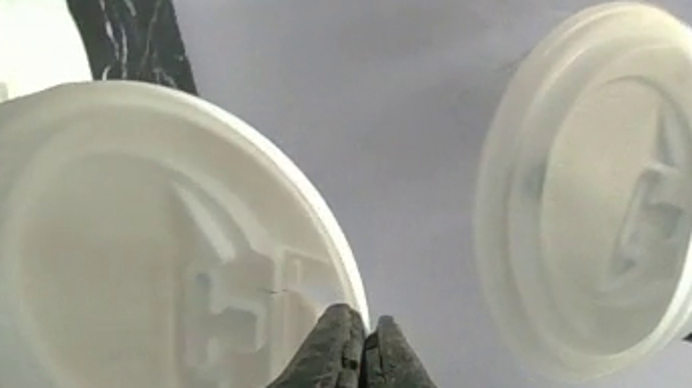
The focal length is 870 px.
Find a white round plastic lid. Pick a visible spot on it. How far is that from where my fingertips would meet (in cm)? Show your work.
Where the fingertips would meet: pixel (360, 329), depth ≈ 14.9 cm
White round plastic lid: pixel (612, 248), depth ≈ 20.4 cm
Forward = object depth - fingertip depth = 20.4 - 14.9 = 5.5 cm
Right of the fingertips ≈ 5.8 cm
Down from the fingertips ≈ -1.2 cm
Total distance = √(forward² + right² + down²) = √(5.5² + 5.8² + (-1.2)²) = 8.1 cm
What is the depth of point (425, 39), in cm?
51.6
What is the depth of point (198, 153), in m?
0.144
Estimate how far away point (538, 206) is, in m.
0.222
